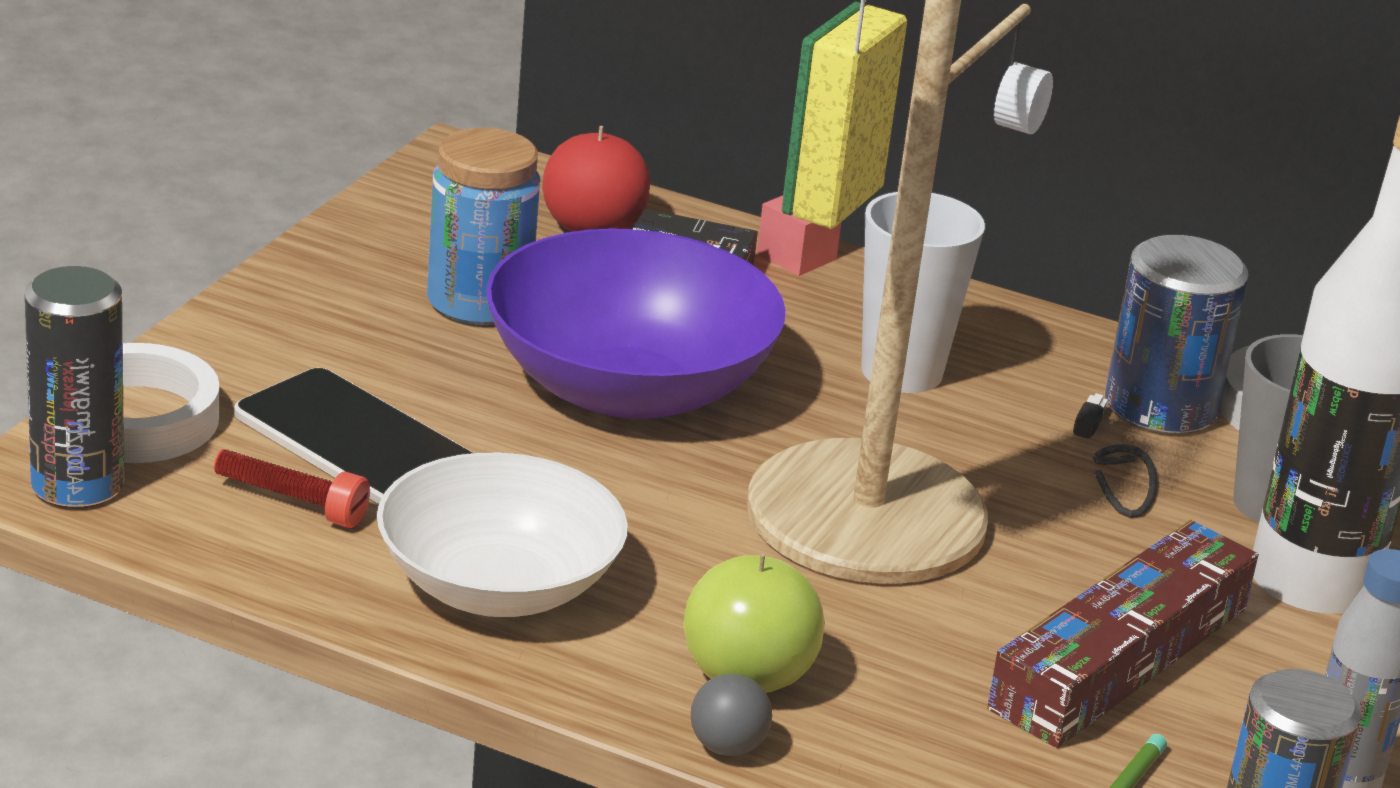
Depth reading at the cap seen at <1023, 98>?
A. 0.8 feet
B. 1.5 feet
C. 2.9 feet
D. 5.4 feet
D
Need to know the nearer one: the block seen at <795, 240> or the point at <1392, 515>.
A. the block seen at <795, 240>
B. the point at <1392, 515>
B
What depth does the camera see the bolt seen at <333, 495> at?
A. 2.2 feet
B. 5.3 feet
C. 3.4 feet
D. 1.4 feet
B
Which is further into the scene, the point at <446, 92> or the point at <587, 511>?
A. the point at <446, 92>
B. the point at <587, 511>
A
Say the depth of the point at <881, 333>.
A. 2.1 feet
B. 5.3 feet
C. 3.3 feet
B
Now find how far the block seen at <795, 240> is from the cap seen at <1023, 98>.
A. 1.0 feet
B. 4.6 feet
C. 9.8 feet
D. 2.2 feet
A
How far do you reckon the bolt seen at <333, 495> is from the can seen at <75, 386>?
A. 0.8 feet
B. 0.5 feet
B
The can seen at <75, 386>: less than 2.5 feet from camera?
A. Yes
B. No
B
